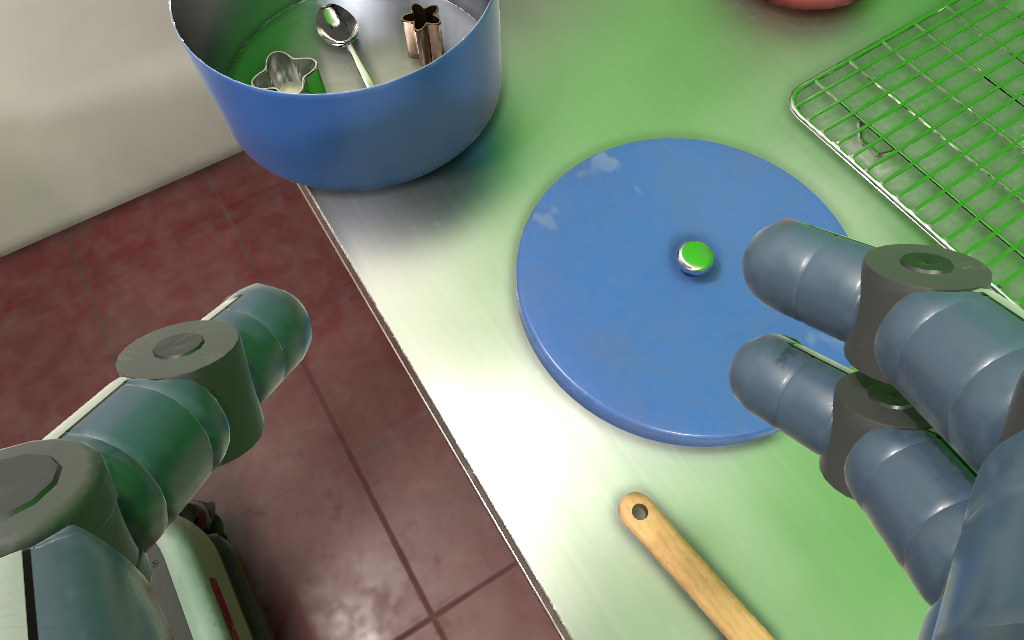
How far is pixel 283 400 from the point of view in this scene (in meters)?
1.22

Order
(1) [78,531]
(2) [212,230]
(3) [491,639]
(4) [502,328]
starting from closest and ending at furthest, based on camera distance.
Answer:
(1) [78,531] → (4) [502,328] → (3) [491,639] → (2) [212,230]

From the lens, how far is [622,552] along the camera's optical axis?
0.33 m

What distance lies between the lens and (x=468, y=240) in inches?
16.39

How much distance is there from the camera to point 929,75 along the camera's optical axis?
47.3 centimetres

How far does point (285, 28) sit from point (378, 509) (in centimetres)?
83.1

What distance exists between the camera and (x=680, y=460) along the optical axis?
35.3 centimetres

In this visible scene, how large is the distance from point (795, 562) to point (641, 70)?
0.34 metres

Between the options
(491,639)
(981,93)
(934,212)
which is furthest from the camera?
(491,639)

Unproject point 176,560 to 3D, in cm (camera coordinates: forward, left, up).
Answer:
(85.0, 42.6, -30.6)

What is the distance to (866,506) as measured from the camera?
0.325 ft

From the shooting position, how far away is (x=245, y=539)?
1.11 meters

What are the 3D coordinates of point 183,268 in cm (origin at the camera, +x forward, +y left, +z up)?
(134.6, 66.1, 10.4)

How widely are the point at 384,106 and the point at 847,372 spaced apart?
317 millimetres

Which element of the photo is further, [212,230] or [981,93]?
[212,230]

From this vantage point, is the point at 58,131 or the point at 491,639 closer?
the point at 491,639

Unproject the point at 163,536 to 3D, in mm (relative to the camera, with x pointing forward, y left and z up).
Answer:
(863, 450, -279)

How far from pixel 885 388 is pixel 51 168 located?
152.4 cm

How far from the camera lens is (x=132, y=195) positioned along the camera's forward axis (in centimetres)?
141.7

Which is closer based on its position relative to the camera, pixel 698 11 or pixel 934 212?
pixel 934 212

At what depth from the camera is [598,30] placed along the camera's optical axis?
1.633 ft

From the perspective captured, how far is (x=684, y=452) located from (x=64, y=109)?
1.31 m

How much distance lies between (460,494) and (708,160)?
847 mm
